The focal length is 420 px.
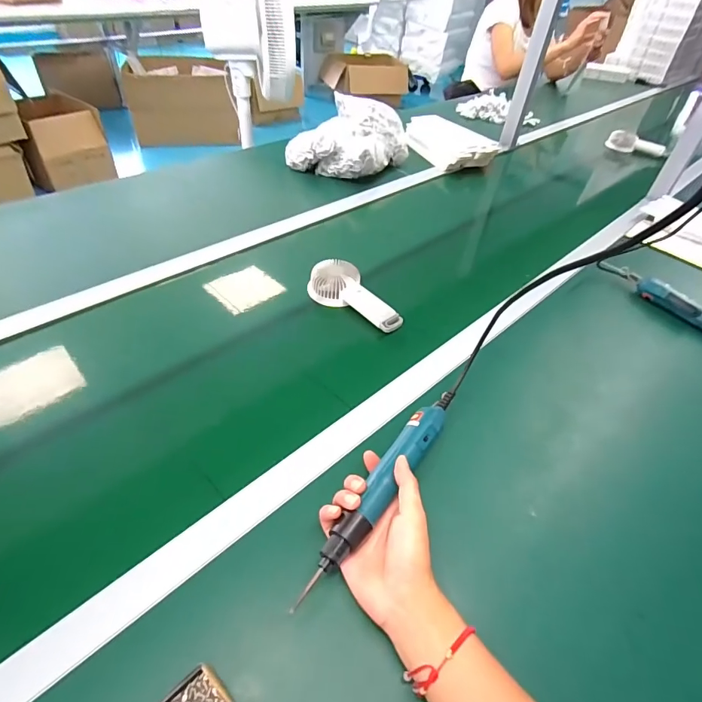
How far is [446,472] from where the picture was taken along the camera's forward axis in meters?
0.553

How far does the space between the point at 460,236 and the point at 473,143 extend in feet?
1.116

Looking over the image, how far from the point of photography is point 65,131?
195.5cm

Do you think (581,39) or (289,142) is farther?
(581,39)

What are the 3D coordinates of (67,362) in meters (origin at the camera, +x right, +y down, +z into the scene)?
(-1.475, 0.061, 2.204)

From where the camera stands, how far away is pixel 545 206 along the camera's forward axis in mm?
1600

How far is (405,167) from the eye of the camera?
3.532 ft

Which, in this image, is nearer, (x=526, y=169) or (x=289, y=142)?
(x=289, y=142)

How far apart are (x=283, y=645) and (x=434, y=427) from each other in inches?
9.67

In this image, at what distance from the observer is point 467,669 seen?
31.5 centimetres

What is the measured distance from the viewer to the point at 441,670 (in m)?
0.320

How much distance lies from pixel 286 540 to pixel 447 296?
1.183 metres

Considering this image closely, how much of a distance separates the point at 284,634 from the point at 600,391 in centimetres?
49.5

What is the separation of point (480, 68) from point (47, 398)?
250.4 centimetres

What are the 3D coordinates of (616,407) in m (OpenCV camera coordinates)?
(0.359, 0.077, 0.573)

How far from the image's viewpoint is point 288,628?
0.378m

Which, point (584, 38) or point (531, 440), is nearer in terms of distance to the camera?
point (531, 440)

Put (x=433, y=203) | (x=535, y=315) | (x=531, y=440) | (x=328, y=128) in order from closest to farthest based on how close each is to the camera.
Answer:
(x=531, y=440) < (x=535, y=315) < (x=328, y=128) < (x=433, y=203)

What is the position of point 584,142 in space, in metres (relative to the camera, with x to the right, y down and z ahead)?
(1.197, -1.070, 2.177)

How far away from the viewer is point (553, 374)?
0.623 m

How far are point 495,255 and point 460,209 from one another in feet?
1.131

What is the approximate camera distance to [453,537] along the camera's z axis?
0.514 meters

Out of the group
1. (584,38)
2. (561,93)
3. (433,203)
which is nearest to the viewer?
(433,203)
